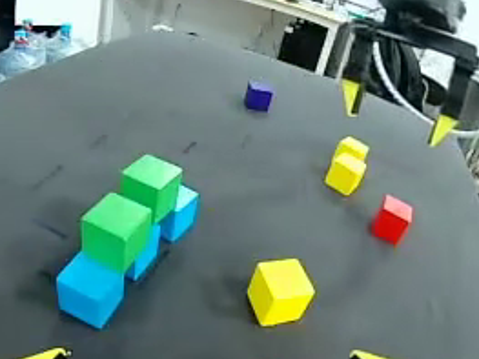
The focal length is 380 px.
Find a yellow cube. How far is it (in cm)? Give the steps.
Location: (281, 290)
Edges: (248, 298), (310, 284)
Span in the image = √((310 − 248)² + (298 − 284)²) = 64 px
Real span ≈ 4.2 cm
Distance = focal length × real span / span in the image = 380 × 4.2 / 64 = 24.9 cm
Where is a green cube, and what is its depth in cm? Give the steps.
Location: (113, 226)
Edges: (99, 261), (130, 199)
Span in the image = √((130 − 99)² + (261 − 199)²) = 69 px
Real span ≈ 4.0 cm
Distance = focal length × real span / span in the image = 380 × 4.0 / 69 = 22.0 cm
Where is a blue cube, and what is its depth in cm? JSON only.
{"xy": [90, 290], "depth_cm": 20.5}
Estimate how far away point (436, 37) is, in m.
0.285
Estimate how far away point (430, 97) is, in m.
1.642
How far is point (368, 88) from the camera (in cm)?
117.6
